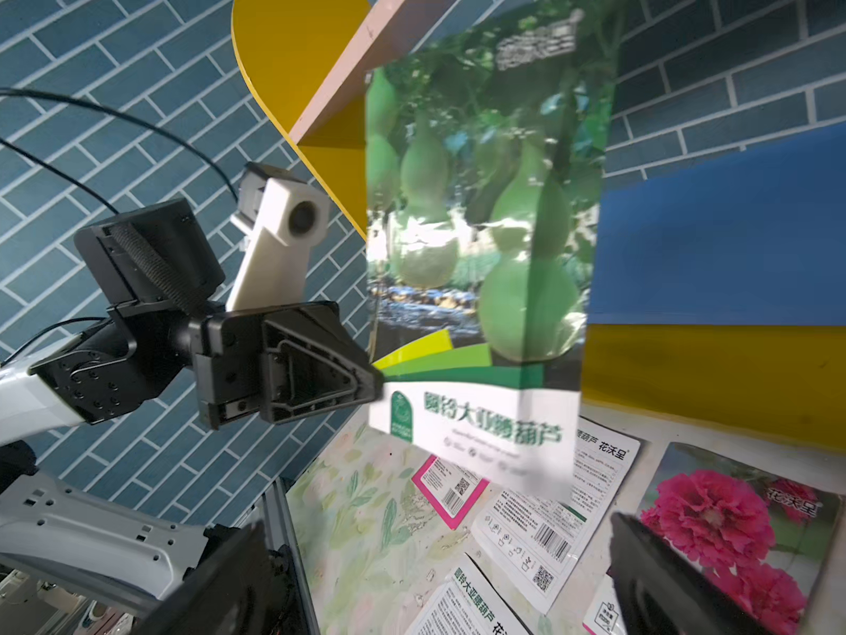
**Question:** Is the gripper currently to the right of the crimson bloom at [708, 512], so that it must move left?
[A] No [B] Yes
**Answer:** [A] No

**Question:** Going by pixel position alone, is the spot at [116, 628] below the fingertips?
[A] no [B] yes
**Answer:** [B] yes

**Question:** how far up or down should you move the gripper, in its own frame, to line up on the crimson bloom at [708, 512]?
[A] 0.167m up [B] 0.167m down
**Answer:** [B] 0.167m down

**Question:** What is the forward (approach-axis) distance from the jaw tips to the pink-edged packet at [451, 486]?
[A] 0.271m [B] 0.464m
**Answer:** [A] 0.271m

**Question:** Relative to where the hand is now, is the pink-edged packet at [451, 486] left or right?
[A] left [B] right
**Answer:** [B] right

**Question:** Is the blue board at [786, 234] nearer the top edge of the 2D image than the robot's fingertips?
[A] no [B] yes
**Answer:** [B] yes

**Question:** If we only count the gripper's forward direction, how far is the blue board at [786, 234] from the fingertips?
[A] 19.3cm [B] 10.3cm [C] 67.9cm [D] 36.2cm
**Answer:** [A] 19.3cm

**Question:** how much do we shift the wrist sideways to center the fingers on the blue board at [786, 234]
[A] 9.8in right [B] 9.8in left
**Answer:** [A] 9.8in right

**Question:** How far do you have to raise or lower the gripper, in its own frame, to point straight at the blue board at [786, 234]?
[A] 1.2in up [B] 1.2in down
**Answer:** [A] 1.2in up

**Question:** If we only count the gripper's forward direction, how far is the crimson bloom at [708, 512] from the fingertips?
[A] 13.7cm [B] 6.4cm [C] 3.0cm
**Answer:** [A] 13.7cm

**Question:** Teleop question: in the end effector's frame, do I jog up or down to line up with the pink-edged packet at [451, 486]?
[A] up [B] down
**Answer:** [B] down

